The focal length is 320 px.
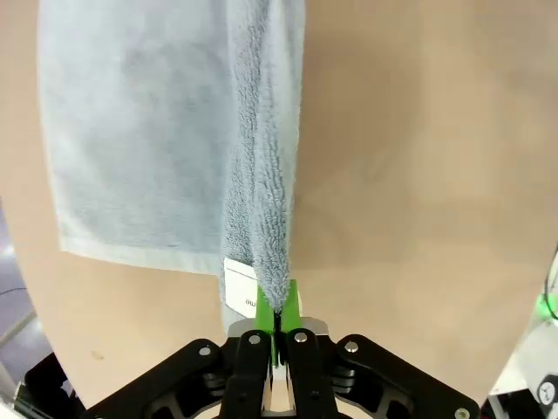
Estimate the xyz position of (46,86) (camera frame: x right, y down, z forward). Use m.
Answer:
(-0.217, -0.120, 0.222)

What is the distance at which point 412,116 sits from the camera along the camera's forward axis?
0.198 meters

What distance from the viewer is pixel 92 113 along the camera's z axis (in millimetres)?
226

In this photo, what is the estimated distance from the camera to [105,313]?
30.4 cm

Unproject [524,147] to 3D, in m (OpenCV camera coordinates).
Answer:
(0.193, -0.053, 0.190)

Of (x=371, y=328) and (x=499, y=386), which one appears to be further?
(x=499, y=386)

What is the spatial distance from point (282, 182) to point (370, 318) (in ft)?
0.590

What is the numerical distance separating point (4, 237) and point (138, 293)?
2.053m

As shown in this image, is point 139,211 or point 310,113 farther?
point 139,211

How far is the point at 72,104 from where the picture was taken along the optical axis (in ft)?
0.739

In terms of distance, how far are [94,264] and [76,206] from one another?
6.3cm

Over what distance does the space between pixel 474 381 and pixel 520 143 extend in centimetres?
26.0

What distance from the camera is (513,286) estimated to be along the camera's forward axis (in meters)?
0.229

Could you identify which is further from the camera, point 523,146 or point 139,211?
point 139,211

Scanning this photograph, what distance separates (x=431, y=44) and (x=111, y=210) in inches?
11.37

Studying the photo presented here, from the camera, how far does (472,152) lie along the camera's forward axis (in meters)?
0.199

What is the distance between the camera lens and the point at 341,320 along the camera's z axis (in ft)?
0.862

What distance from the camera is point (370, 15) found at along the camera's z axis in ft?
0.583

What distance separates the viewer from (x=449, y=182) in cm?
21.0

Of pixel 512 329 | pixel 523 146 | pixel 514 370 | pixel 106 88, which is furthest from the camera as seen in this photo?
pixel 514 370

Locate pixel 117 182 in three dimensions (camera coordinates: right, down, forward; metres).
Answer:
(-0.136, -0.028, 0.245)

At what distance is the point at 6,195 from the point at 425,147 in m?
0.430

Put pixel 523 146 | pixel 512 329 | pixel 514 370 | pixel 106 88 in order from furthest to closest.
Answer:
pixel 514 370 → pixel 512 329 → pixel 106 88 → pixel 523 146
